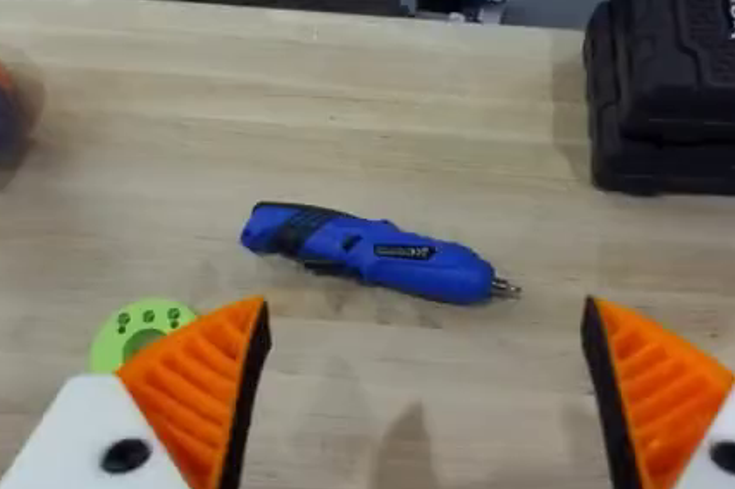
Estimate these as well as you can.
Input: How wide is the screwdriver from the gripper's point of view?
Output: About 53 mm
Input: What is the length of the screwdriver at its widest or tallest, whichever is longer?
Output: About 224 mm
